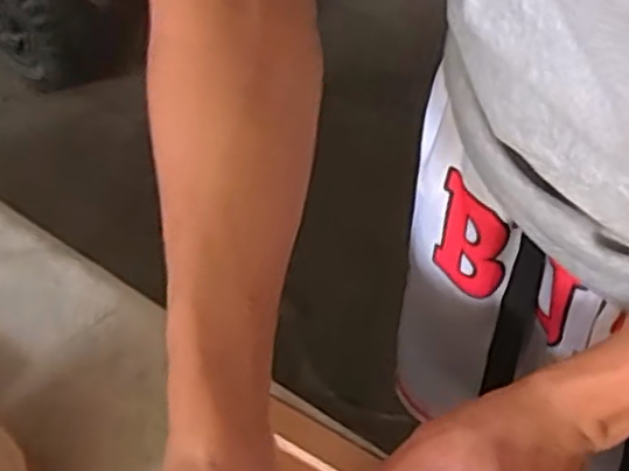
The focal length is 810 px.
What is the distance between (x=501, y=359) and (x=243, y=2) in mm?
326

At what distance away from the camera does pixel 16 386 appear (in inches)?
19.47

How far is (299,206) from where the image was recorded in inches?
15.11

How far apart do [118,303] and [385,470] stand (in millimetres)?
224

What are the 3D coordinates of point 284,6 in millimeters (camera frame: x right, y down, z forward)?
(-12, -103, 384)

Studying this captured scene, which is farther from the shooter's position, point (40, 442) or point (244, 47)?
point (40, 442)

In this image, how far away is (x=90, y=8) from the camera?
166.8cm

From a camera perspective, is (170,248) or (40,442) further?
(40,442)

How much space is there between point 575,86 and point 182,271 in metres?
0.18

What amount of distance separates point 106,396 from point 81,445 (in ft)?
0.11

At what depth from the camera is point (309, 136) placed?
39.3 cm

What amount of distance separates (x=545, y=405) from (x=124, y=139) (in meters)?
1.37

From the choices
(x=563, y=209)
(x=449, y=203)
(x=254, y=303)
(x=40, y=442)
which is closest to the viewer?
(x=254, y=303)

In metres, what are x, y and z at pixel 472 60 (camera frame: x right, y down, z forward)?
(0.085, -0.093, 0.434)

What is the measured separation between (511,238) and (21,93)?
5.421ft

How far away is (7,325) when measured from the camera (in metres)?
0.53

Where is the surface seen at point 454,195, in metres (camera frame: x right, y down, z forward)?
(0.090, -0.025, 0.509)

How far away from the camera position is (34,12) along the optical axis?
1.66 metres

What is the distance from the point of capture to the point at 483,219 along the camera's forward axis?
0.49 m

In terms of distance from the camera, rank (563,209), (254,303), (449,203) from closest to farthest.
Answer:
(254,303) → (563,209) → (449,203)

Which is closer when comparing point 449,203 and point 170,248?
point 170,248

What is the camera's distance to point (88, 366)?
1.643ft

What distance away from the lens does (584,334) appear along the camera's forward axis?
1.524 ft
